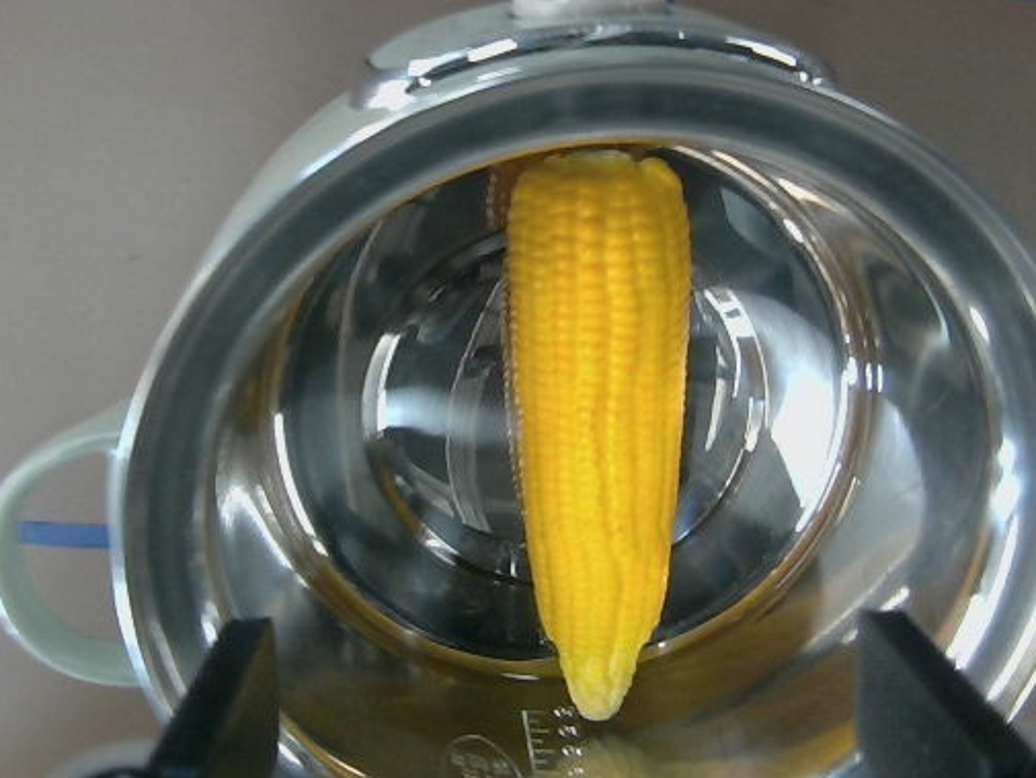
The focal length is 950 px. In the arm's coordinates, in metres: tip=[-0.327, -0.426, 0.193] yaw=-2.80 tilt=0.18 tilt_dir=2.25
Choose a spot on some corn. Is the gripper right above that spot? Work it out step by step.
Corn: pixel (598, 261)
Going straight down, the gripper lands at: (494, 355)
Offset right in the image ~ 0.022 m
Offset up in the image ~ 0.042 m
Image right, in the arm's axes = (cos(yaw), sin(yaw)) = (cos(-2.80), sin(-2.80)) = (-0.942, -0.335)
Image up, in the arm's axes = (-sin(yaw), cos(yaw)) = (0.335, -0.942)
Move = offset right * image right + offset up * image up = 0.022 * (-0.942, -0.335) + 0.042 * (0.335, -0.942) = (-0.007, -0.047) m
Goal = tip + move = (-0.327, -0.426) + (-0.007, -0.047) = (-0.334, -0.473) m
Distance to move = sqrt((-0.007)**2 + (-0.047)**2) = 0.048 m
Lined up (within 0.02 m)? 0.048 >= 0.02, so no
